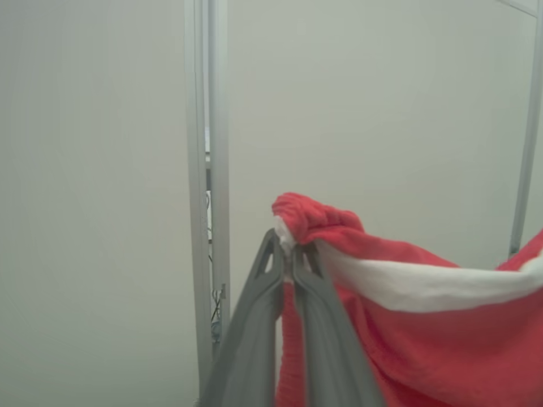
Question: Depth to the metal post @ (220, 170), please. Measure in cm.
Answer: 59.0

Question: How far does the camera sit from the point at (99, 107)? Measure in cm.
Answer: 49.2

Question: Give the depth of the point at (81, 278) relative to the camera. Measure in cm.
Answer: 49.6

